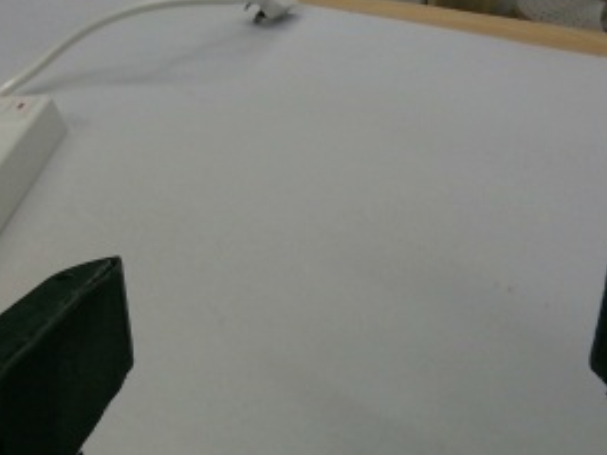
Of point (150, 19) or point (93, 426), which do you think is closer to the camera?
point (93, 426)

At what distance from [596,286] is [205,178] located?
195 mm

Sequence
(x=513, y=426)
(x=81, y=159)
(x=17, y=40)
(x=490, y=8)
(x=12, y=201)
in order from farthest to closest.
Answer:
1. (x=490, y=8)
2. (x=17, y=40)
3. (x=81, y=159)
4. (x=12, y=201)
5. (x=513, y=426)

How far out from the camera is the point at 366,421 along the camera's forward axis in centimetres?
16.6

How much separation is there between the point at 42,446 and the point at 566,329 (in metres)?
0.18

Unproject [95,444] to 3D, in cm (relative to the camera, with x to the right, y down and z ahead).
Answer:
(-7.0, 7.4, 16.8)

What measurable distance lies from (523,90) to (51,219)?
289 millimetres

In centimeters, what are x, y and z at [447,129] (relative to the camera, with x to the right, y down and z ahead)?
(8.4, -5.7, 29.1)

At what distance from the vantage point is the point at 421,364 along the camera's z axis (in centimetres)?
18.0

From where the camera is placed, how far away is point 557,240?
22.0 centimetres

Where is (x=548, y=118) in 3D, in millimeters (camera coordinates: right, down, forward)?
(145, -64, 293)

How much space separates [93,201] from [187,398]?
0.14 metres

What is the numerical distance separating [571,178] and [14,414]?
25.9cm

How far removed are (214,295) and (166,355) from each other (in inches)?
1.27

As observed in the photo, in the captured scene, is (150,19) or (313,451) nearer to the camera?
(313,451)

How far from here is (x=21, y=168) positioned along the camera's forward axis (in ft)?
0.90

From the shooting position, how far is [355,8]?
1.626ft

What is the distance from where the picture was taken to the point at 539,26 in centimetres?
43.5

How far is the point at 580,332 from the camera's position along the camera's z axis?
184 millimetres

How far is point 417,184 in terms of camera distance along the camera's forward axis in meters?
0.26

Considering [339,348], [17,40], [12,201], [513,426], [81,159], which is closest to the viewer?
[513,426]

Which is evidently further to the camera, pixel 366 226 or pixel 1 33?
pixel 1 33

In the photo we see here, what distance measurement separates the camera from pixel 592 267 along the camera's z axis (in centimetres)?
20.6
